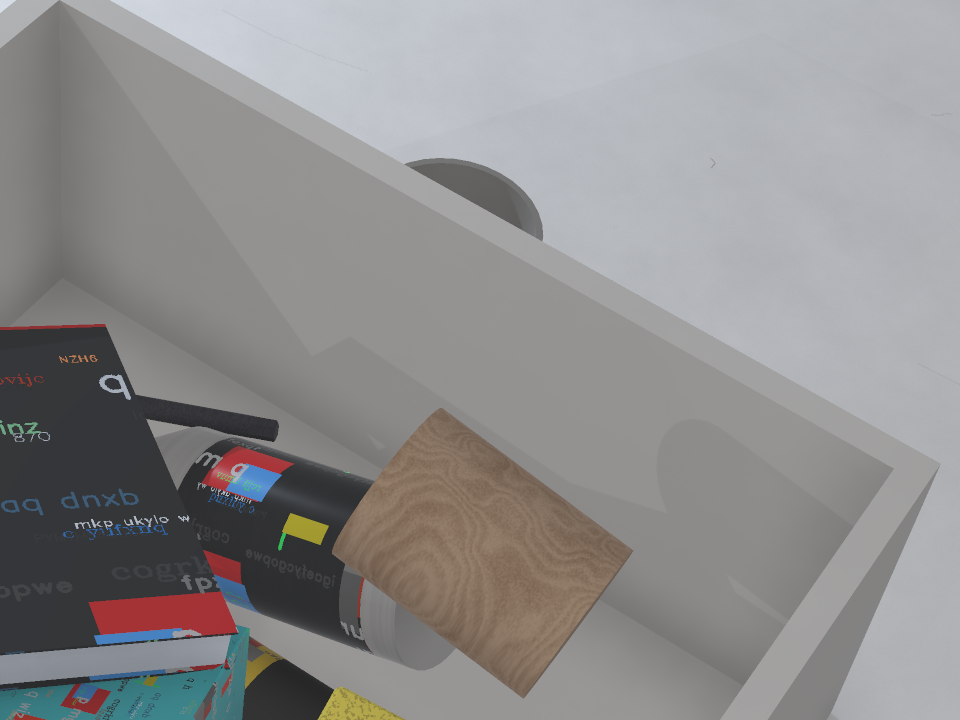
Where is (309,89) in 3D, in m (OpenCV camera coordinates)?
(-0.083, -0.132, 1.204)

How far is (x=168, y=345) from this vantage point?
108.9 centimetres

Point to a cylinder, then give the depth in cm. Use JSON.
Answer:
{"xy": [480, 550], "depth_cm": 81.9}

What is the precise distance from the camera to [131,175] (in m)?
1.026

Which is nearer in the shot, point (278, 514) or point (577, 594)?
point (577, 594)

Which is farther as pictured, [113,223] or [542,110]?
[542,110]

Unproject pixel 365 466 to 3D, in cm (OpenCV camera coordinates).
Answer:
(-4.9, 4.6, 106.0)

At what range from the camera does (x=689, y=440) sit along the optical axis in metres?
0.932

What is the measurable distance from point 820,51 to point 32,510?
57.7cm

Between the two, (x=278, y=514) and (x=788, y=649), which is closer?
(x=788, y=649)

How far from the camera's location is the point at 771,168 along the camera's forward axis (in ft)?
3.966

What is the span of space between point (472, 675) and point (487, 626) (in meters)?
0.182

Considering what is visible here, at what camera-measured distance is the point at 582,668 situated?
1008mm

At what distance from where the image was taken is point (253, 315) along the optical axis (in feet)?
3.415

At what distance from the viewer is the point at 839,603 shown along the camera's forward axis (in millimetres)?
838

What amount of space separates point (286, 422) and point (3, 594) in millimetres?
282

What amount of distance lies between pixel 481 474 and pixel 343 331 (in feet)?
0.647

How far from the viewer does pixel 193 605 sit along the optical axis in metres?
0.818
